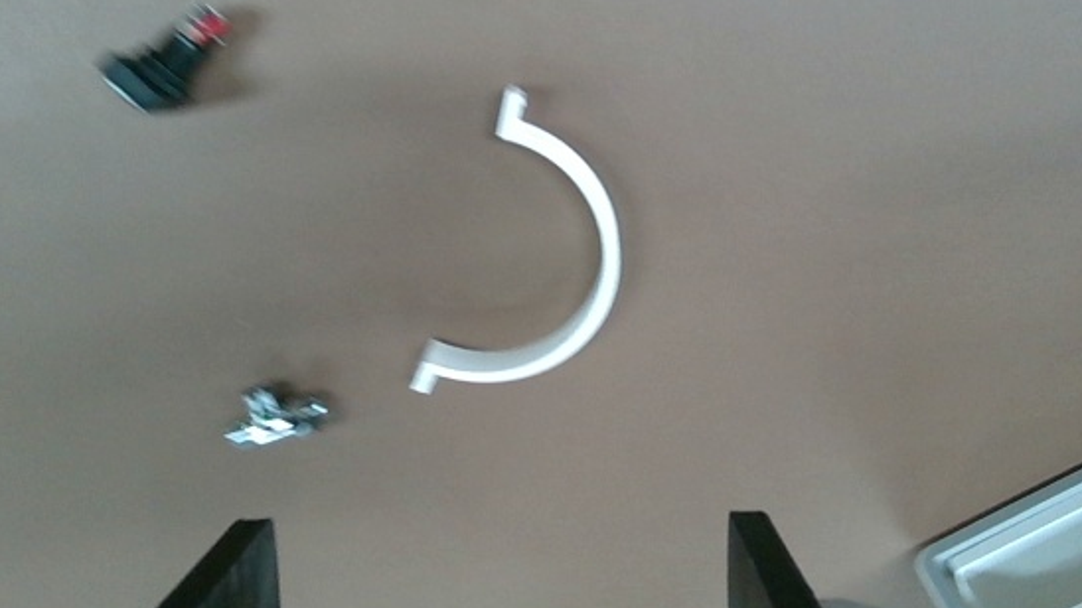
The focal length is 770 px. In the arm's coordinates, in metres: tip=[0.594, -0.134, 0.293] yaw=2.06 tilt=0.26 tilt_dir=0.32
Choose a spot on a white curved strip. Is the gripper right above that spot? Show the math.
White curved strip: at (445, 362)
Where the gripper would land: (559, 176)
Gap right in the image ≈ -0.072 m
Gap up in the image ≈ -0.114 m
Image right, in the arm's axes = (cos(yaw), sin(yaw)) = (cos(2.06), sin(2.06)) = (-0.470, 0.883)
Image up, in the arm's axes = (-sin(yaw), cos(yaw)) = (-0.883, -0.470)
Move = gap right × image right + gap up × image up = -0.072 × (-0.470, 0.883) + (-0.114) × (-0.883, -0.470) = (0.135, -0.010) m
New position = tip + move = (0.594, -0.134) + (0.135, -0.010) = (0.729, -0.144) m
Distance to move = √(0.135² + (-0.010)²) = 0.135 m
Lined up (within 0.02 m)? 0.135 ≥ 0.02, so no
